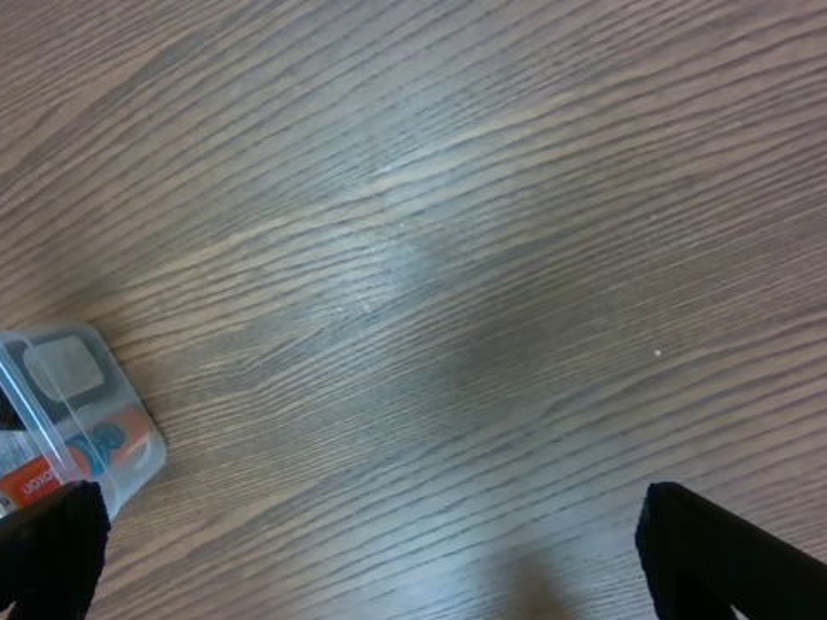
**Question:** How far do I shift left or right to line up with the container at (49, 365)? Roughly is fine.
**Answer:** 174 mm to the left

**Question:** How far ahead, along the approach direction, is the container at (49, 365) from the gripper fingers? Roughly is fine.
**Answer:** around 192 mm

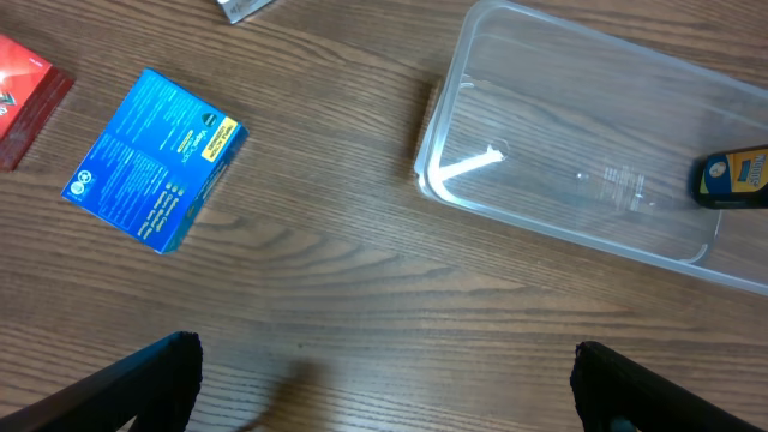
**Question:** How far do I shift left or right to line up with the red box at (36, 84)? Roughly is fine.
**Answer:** 244 mm to the left

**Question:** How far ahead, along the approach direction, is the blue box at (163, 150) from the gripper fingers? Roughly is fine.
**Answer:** around 202 mm

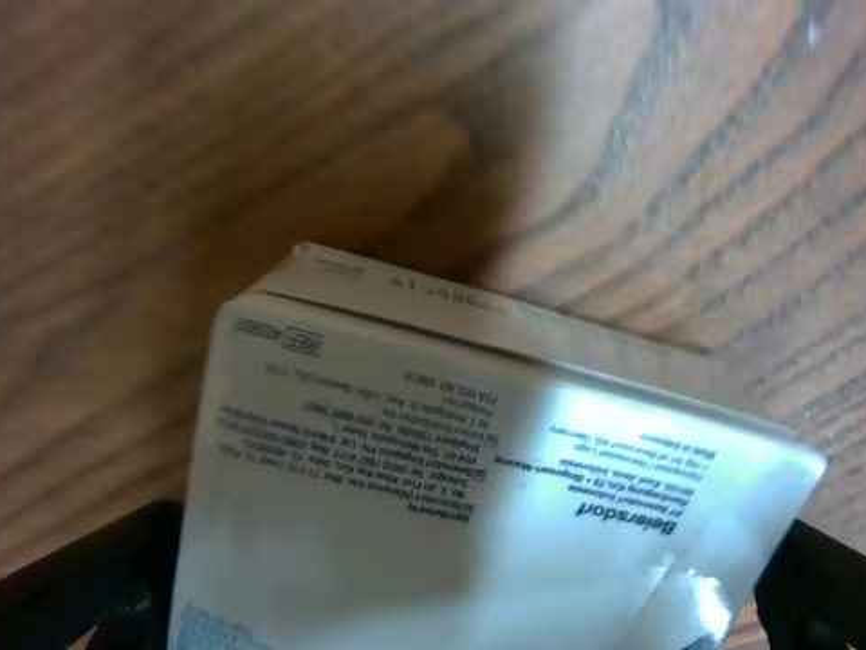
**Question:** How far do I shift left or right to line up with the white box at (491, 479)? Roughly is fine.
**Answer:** 4 mm to the right

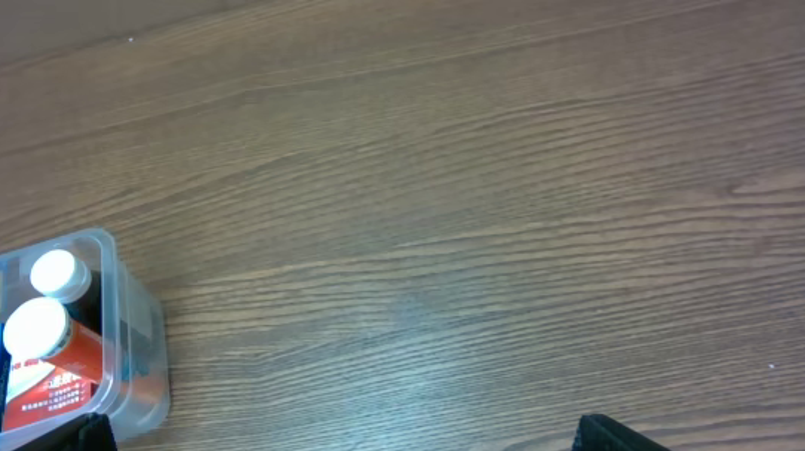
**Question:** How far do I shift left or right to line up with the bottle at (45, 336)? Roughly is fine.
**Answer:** 157 mm to the left

